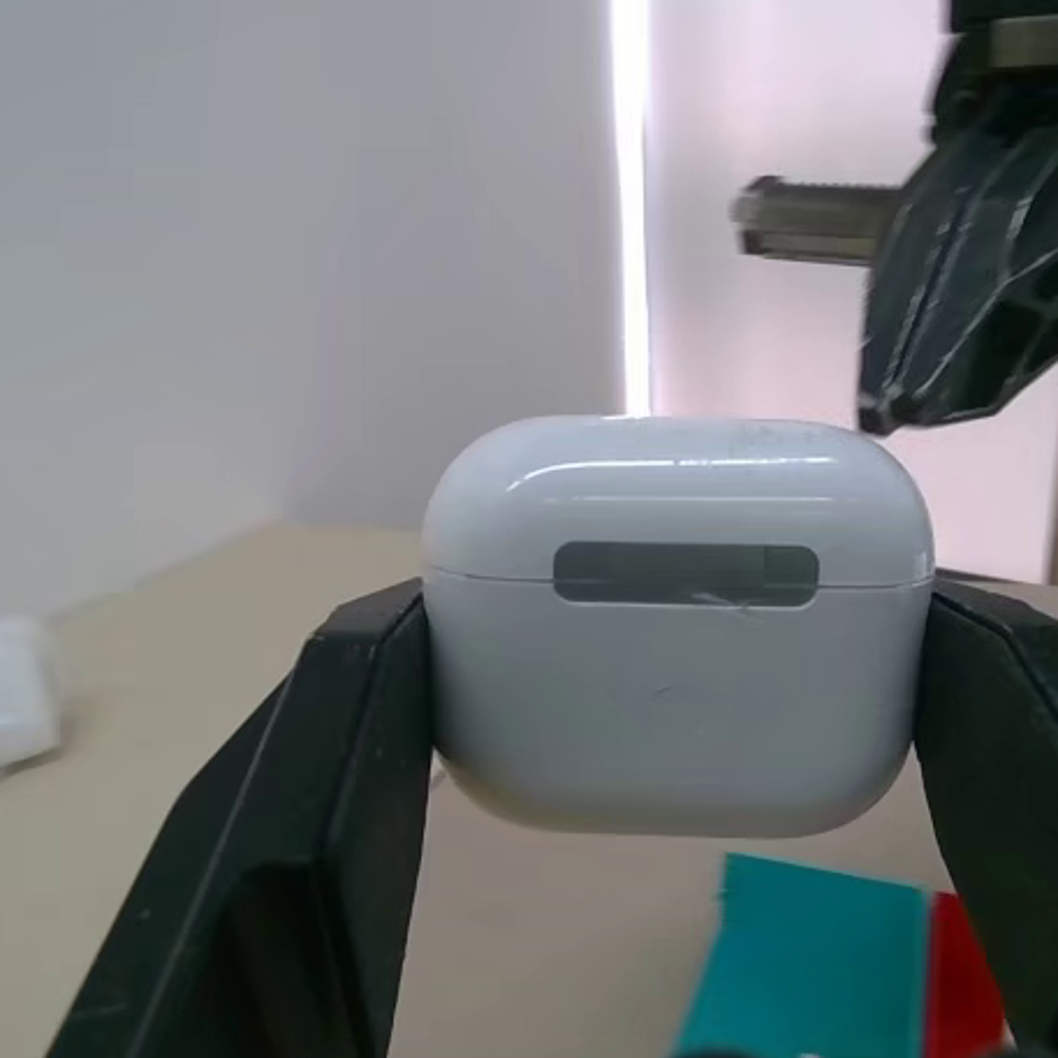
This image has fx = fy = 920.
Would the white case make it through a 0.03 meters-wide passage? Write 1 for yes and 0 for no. 0
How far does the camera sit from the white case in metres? 0.085 meters.
